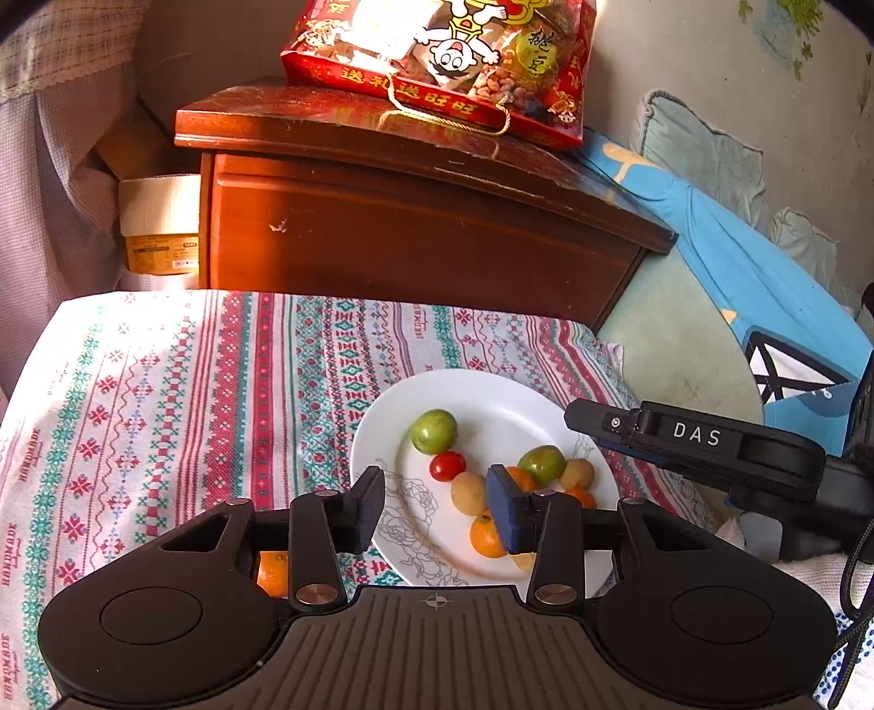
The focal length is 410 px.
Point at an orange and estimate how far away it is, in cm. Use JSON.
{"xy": [484, 533], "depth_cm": 22.6}
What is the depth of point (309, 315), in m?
0.33
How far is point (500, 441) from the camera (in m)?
0.31
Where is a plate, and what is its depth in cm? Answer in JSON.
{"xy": [420, 536], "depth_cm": 23.1}
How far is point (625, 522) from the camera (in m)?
0.08
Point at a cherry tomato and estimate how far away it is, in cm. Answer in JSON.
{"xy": [447, 464], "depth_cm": 26.1}
